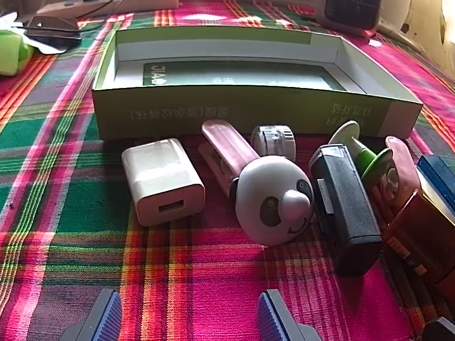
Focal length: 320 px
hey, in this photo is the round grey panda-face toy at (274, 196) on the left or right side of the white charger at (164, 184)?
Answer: right
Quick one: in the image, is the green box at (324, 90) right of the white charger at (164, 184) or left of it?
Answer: right
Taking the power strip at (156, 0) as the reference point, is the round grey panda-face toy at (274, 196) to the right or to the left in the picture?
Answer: right
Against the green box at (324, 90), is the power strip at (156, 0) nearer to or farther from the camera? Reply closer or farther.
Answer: farther
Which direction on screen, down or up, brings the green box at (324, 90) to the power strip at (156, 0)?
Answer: up
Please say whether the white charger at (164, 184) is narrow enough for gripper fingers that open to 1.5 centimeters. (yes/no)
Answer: no
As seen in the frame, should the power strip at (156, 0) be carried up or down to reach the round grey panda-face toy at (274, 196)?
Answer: down
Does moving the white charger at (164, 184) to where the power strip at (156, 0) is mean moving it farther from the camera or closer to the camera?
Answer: farther
